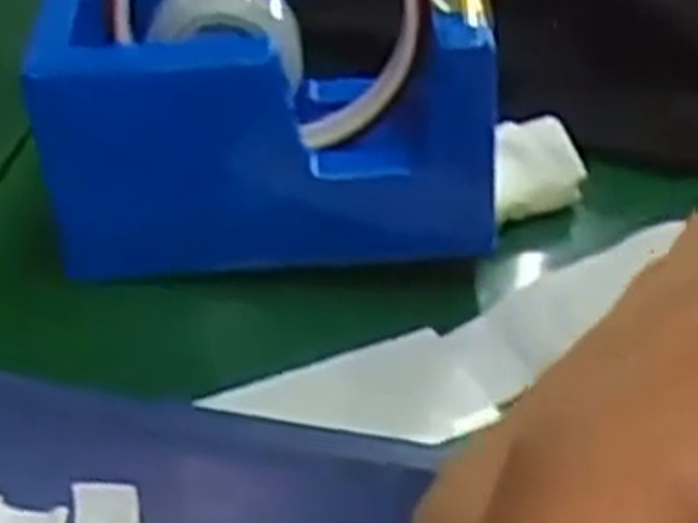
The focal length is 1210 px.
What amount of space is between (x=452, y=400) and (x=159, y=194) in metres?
0.104

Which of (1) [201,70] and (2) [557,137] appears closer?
(1) [201,70]

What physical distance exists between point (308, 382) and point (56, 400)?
8.2 cm

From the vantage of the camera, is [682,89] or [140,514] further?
[682,89]

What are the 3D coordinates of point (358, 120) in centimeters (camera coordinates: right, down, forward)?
(0.3, -4.1, 35.4)

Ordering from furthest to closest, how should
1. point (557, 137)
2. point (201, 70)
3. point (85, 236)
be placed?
point (557, 137) > point (85, 236) > point (201, 70)

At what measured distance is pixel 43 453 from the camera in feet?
0.930

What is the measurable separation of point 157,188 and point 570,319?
0.417 ft

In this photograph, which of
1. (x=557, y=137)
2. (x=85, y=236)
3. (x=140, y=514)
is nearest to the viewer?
(x=140, y=514)

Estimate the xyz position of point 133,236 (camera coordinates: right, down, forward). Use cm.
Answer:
(-6.4, -0.7, 36.1)

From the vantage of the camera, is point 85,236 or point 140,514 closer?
point 140,514

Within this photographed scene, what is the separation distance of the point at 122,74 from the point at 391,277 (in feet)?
0.345

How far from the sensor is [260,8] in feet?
1.107

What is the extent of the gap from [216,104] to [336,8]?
0.425 ft

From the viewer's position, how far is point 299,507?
27.8 centimetres

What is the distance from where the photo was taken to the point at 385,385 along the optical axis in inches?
13.70

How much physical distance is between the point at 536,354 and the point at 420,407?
0.038 m

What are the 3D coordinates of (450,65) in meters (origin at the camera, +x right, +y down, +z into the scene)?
(0.028, -0.054, 0.333)

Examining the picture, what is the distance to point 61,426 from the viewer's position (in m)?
0.284

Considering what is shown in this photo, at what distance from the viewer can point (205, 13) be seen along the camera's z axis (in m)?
0.339

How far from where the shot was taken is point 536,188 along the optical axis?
40.0 centimetres

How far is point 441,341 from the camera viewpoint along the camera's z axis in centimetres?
35.6

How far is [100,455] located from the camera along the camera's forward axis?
28.2cm
